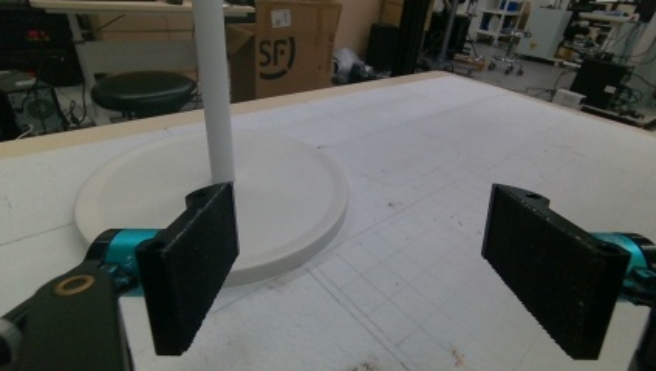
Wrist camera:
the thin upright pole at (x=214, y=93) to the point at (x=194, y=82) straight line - 94 centimeters
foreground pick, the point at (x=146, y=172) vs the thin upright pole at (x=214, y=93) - the thin upright pole at (x=214, y=93)
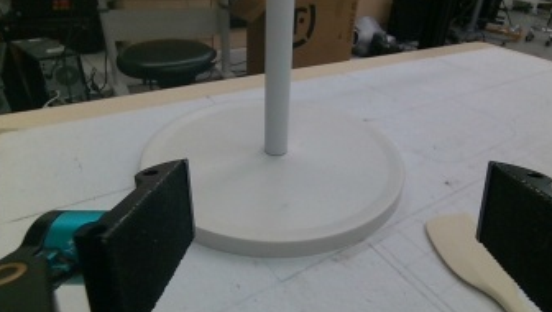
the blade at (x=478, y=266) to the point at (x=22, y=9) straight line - 286 centimeters
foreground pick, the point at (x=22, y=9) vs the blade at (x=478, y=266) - the blade at (x=478, y=266)
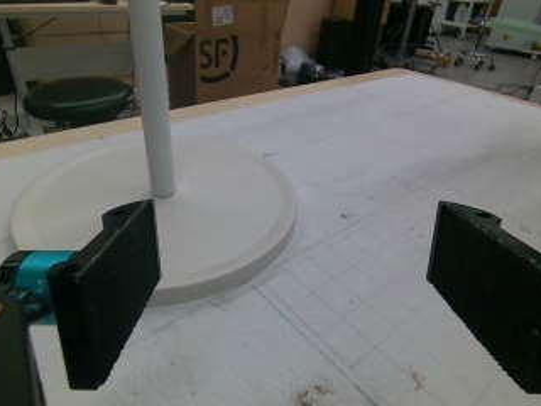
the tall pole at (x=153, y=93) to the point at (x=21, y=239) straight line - 13 centimeters
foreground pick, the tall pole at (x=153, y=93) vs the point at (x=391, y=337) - the point at (x=391, y=337)
